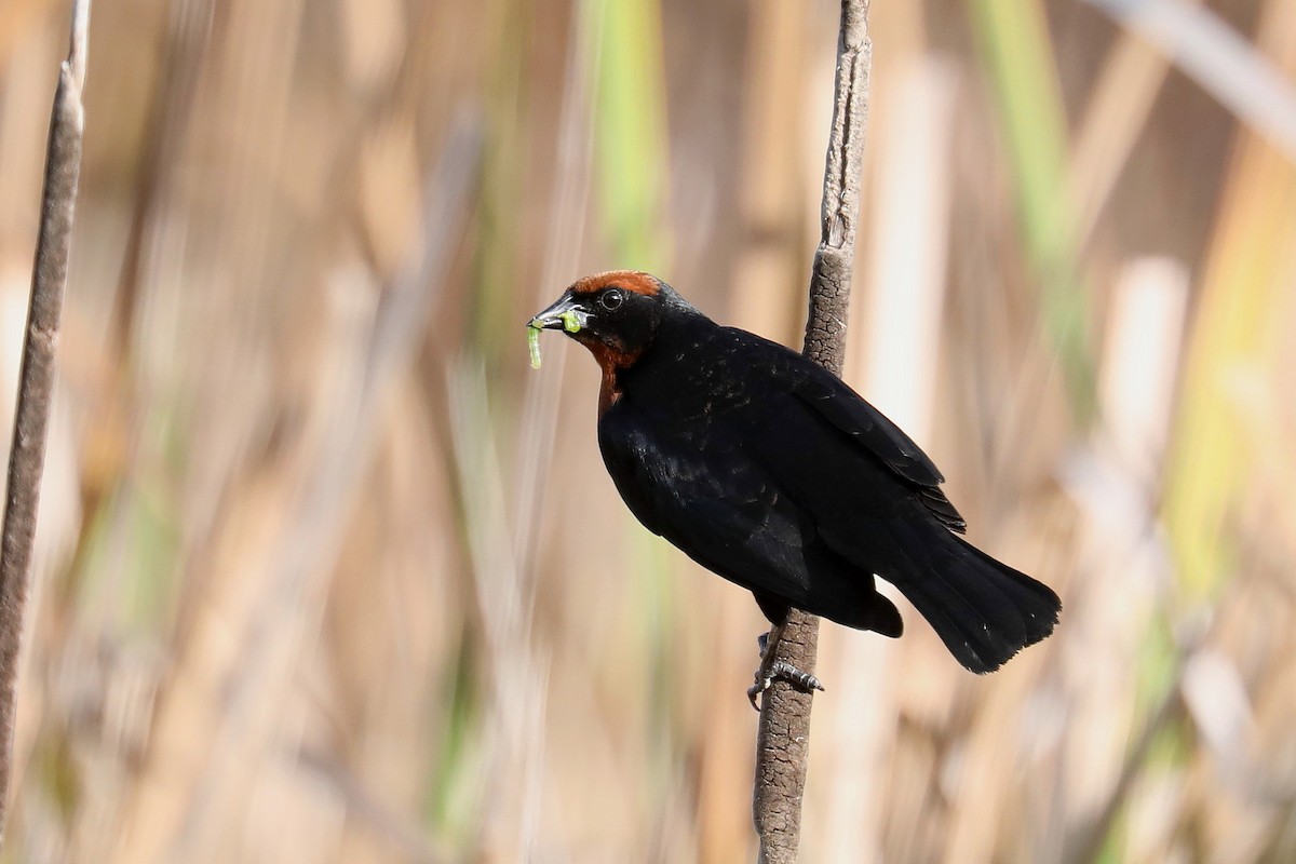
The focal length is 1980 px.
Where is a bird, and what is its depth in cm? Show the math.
Position in the image: (784, 476)
Edge pixels: (551, 306), (1013, 651)
Span in pixels = √((1013 − 551)² + (651 − 306)²) = 577 px
True span ≈ 16.3 cm
Distance from the camera = focal length × true span ÷ span in pixels = 1980 × 16.3 ÷ 577 = 55.9 cm
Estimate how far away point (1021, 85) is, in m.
0.690
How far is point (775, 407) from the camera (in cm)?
56.1
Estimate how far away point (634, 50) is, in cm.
62.8
